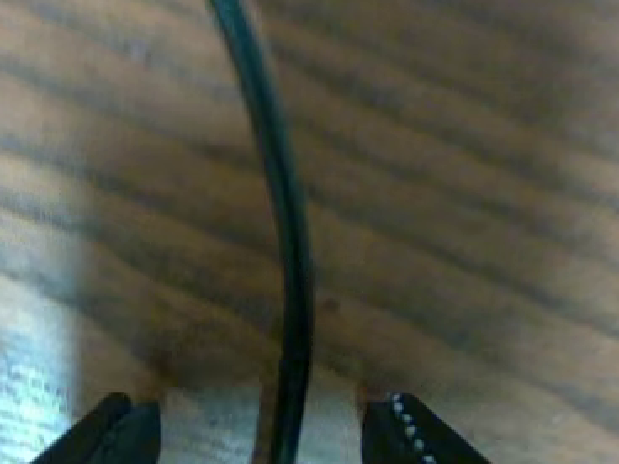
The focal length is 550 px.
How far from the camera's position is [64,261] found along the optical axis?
0.10 meters

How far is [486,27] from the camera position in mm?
101

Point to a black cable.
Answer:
[285, 232]

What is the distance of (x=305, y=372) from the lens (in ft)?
0.34

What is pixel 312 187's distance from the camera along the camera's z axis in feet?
0.33

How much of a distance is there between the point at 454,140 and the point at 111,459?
7.9 cm

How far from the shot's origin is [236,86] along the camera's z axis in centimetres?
9.6

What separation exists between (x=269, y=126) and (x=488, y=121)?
0.04 metres

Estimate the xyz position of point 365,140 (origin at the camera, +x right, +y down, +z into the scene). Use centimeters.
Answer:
(1.0, -1.7, 10.0)

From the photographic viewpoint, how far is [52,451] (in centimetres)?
6.8

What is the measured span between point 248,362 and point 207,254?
0.02 m

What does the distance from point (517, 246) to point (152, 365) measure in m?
0.07

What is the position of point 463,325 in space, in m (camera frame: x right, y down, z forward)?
(0.029, 0.018, 0.106)

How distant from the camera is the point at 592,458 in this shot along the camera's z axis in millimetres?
112

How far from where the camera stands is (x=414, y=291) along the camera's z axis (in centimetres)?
10.4
